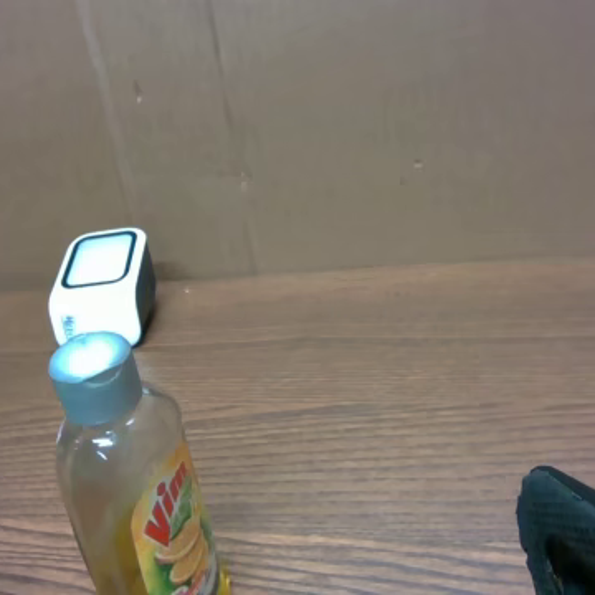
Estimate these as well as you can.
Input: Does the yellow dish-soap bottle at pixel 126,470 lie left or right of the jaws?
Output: left
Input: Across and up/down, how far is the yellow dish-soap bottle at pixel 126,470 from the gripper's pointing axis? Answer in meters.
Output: left by 0.055, down by 0.080
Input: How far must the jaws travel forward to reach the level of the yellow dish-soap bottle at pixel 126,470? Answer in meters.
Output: 0.092
